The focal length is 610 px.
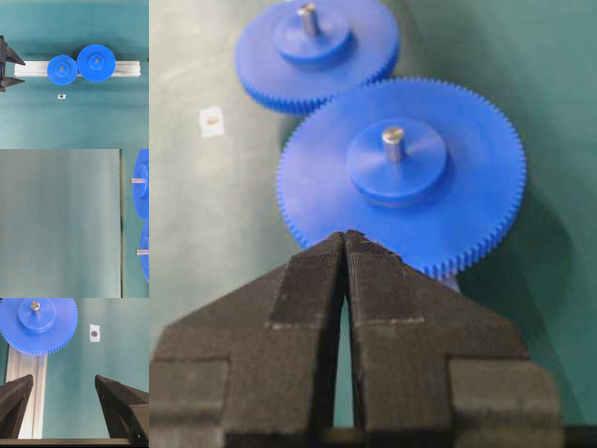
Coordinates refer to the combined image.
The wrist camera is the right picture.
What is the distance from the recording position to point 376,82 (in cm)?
41.9

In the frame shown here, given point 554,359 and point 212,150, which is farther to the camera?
point 212,150

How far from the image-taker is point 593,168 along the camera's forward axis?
412 millimetres

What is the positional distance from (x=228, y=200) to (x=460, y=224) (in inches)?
7.24

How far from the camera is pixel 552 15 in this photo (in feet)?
1.648

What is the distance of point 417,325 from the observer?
0.306ft

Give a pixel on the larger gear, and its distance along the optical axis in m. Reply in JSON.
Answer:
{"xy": [463, 196], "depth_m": 0.347}

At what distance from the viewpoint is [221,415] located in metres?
0.076

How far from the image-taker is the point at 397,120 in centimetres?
37.2

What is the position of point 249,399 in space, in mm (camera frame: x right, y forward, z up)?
(-16, 78, -23)

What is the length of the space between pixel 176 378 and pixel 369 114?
32.3 centimetres

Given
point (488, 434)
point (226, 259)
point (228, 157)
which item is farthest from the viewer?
point (228, 157)

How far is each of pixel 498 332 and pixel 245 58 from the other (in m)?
0.388

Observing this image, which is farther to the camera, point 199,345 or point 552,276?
point 552,276

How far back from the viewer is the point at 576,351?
34.4 cm

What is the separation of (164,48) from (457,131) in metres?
0.313

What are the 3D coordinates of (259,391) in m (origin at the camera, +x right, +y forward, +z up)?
(-0.015, 0.079, -0.022)

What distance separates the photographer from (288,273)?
125 mm
